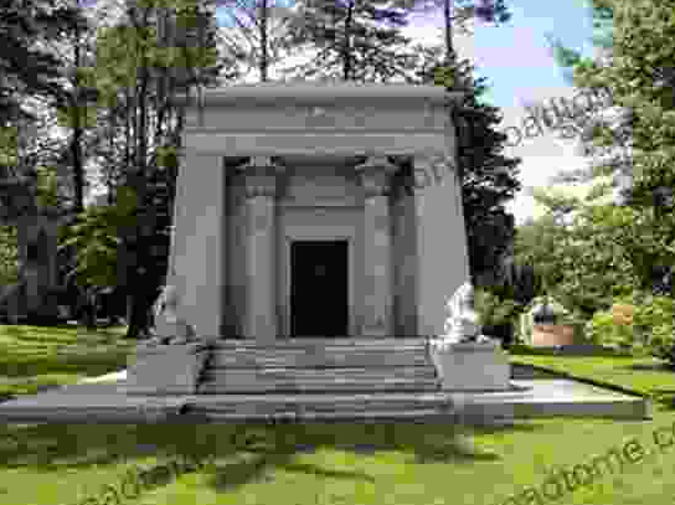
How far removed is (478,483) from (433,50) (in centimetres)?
2906

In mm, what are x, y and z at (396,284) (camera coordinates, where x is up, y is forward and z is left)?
(-803, 16461, -1469)

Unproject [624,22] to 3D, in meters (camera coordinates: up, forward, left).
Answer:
(3.81, 10.88, -4.76)

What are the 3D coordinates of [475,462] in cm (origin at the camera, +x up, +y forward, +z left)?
(-242, 766, -160)

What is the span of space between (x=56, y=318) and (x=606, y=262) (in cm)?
3162

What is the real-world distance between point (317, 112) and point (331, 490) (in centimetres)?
1095

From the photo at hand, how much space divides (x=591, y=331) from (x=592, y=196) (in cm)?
230

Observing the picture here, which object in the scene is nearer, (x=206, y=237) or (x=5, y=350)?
(x=206, y=237)

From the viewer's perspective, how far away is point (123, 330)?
35073 millimetres

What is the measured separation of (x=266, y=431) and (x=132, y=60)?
2675 cm

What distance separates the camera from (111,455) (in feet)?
26.2

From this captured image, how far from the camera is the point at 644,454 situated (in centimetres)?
795

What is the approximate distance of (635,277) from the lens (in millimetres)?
10669

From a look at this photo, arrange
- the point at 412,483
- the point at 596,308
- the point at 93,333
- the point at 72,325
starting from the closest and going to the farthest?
1. the point at 412,483
2. the point at 596,308
3. the point at 93,333
4. the point at 72,325

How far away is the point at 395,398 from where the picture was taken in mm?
10942

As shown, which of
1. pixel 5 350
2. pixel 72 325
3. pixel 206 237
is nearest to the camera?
pixel 206 237

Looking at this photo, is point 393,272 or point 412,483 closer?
point 412,483

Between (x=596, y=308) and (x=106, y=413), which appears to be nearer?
(x=106, y=413)

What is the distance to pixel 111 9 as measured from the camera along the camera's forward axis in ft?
107

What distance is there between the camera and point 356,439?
882 cm

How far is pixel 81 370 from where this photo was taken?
685 inches

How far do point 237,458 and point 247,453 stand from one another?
25 centimetres

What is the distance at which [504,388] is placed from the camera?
39.1 ft
